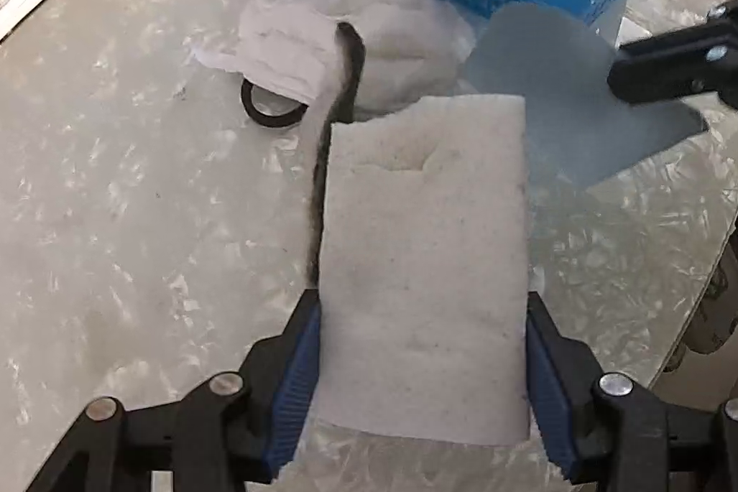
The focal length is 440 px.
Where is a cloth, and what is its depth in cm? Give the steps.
Position in the image: (425, 210)
Edges: (320, 270), (527, 270)
Size in pixels = 527 − 320 = 207 px
Real size ≈ 5.5 cm
Depth = focal length × real size ÷ size in pixels = 440 × 5.5 ÷ 207 = 11.7 cm
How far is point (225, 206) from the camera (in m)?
0.211
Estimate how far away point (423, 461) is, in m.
0.157
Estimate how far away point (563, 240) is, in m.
0.200
